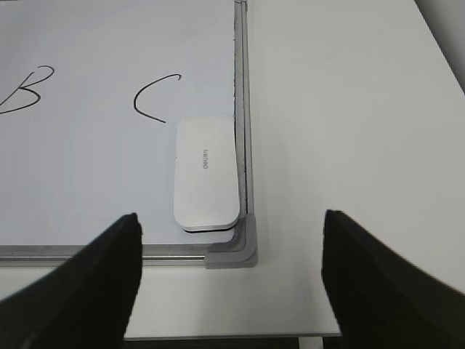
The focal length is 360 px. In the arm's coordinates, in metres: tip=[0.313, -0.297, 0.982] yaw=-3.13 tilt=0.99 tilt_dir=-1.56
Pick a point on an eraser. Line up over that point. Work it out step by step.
Eraser: pixel (208, 175)
Where the gripper would land: (228, 326)
Gap right in the image ≈ -0.019 m
Gap up in the image ≈ 0.143 m
Image right, in the arm's axes = (cos(yaw), sin(yaw)) = (cos(-3.13), sin(-3.13)) = (-1.000, -0.012)
Image up, in the arm's axes = (-sin(yaw), cos(yaw)) = (0.012, -1.000)
Move = gap right × image right + gap up × image up = -0.019 × (-1.000, -0.012) + 0.143 × (0.012, -1.000) = (0.021, -0.143) m
Target = tip + move = (0.313, -0.297) + (0.021, -0.143) = (0.334, -0.440) m
Distance to move = √(0.021² + (-0.143)²) = 0.145 m
Lined up before the move (within 0.02 m)? 0.145 ≥ 0.02, so no
